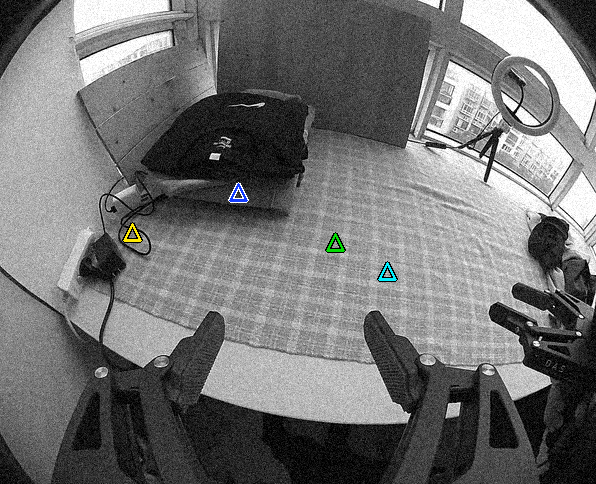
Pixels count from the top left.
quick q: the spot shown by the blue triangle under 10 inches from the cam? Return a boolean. False
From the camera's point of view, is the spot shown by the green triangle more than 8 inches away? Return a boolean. True
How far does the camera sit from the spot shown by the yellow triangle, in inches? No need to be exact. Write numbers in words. Fourteen inches.
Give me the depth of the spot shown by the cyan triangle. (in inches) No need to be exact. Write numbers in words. Fourteen inches.
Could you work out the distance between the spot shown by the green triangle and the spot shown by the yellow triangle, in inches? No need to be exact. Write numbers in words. Fifteen inches.
